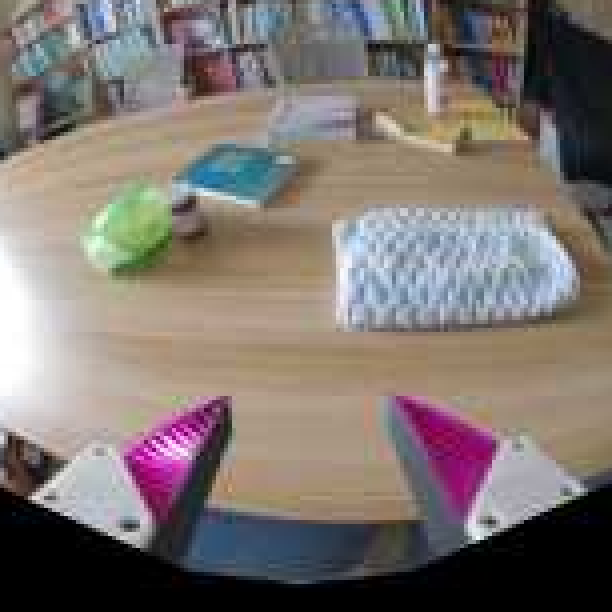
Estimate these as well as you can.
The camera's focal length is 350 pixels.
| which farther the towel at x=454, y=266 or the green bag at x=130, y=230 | the green bag |
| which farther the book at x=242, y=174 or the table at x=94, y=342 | the book |
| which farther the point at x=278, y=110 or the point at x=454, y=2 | the point at x=454, y=2 |
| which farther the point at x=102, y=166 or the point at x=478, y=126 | the point at x=102, y=166 |
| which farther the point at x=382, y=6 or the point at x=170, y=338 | the point at x=382, y=6 |
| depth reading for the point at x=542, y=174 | 60.8 cm |
